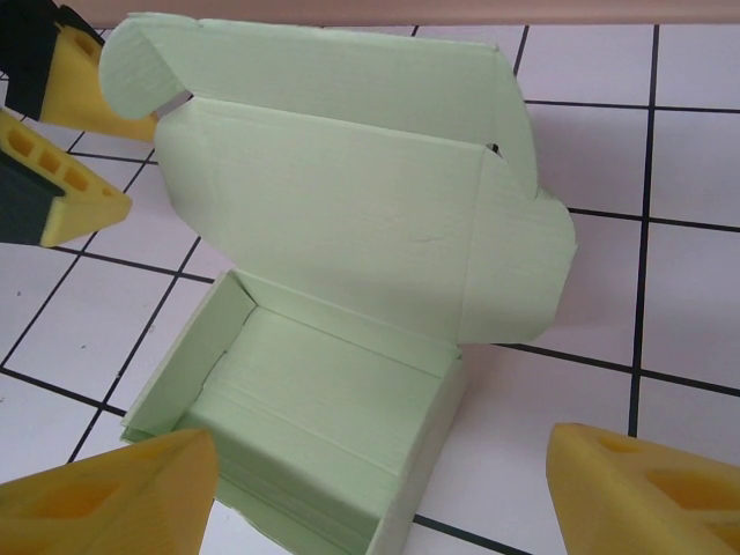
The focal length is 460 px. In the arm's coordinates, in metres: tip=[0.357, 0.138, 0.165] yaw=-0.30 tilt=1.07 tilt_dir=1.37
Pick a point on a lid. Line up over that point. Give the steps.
Lid: pixel (323, 220)
Where the gripper would land: (439, 529)
Error right in the image: about -0.036 m
Error up in the image: about 0.121 m
Image right, in the arm's axes = (cos(yaw), sin(yaw)) = (cos(-0.30), sin(-0.30)) = (0.955, -0.296)
Image up, in the arm's axes = (-sin(yaw), cos(yaw)) = (0.296, 0.955)
Move = error right * image right + error up * image up = -0.036 * (0.955, -0.296) + 0.121 * (0.296, 0.955) = (0.001, 0.126) m
New position = tip + move = (0.357, 0.138) + (0.001, 0.126) = (0.358, 0.264) m
Distance to move = sqrt(0.001^2 + 0.126^2) = 0.126 m
Lined up before moving (within 0.02 m)? 0.126 >= 0.02, so no
